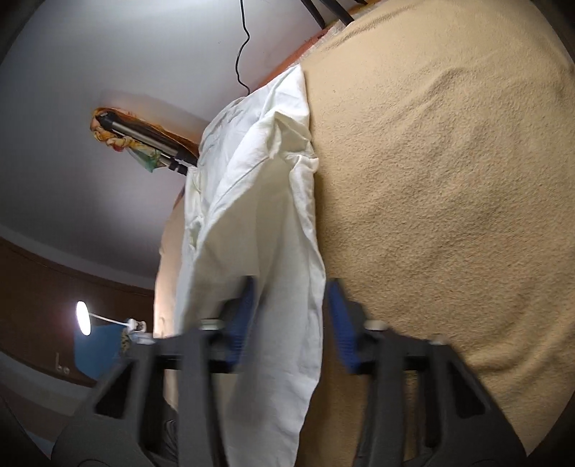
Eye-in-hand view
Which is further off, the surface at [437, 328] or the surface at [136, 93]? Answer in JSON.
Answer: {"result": "surface at [136, 93]"}
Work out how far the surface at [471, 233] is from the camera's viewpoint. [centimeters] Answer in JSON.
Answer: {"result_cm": 7.4}
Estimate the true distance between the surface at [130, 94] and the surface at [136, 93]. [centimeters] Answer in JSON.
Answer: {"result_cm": 1.9}
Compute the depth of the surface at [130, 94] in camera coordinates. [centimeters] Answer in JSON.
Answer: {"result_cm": 35.5}
